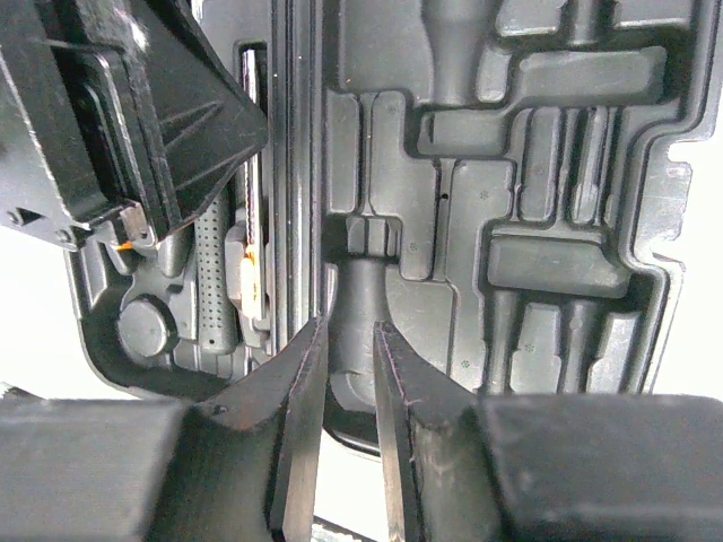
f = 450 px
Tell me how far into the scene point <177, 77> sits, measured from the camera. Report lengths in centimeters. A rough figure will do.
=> 13 centimeters
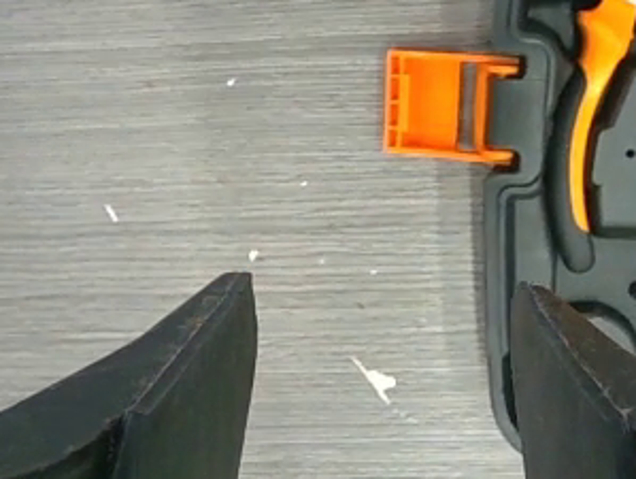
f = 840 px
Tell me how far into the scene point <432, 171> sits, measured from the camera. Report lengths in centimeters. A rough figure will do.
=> 30 centimeters
